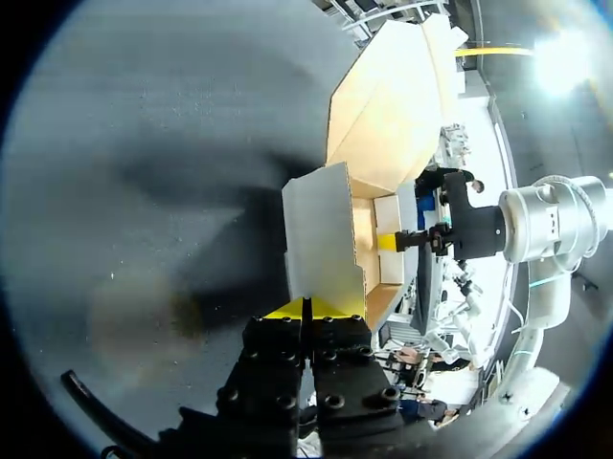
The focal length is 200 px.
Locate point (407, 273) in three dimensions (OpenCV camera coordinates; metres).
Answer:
(0.258, 0.129, 0.471)

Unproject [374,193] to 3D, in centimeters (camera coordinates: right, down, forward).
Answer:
(8.3, -3.9, 24.2)

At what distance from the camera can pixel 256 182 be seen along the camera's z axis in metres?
0.137

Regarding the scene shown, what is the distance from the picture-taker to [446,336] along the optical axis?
58.44 inches

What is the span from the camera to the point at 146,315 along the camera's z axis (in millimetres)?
72

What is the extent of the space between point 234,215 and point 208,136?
5.4 cm

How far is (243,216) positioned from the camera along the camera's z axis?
127mm

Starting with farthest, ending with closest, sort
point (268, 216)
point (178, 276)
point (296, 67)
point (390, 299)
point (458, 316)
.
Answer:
point (458, 316)
point (390, 299)
point (296, 67)
point (268, 216)
point (178, 276)

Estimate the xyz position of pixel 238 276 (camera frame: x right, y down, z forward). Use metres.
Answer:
(-0.044, 0.034, 0.121)

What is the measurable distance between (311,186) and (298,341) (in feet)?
0.274

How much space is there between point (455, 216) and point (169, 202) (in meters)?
0.272

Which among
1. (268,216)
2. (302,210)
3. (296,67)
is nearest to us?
(302,210)

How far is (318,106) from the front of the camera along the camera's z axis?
0.669ft

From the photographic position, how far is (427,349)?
141.3 cm

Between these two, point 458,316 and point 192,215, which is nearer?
point 192,215

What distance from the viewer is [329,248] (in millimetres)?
110

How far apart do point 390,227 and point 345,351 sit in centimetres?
24.0

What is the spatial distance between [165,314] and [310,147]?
0.181 metres

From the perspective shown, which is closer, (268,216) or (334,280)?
(334,280)

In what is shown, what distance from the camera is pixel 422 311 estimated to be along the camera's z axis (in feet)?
3.655

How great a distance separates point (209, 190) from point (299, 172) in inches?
3.34

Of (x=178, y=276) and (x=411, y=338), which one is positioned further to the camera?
(x=411, y=338)

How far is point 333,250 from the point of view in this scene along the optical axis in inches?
4.28
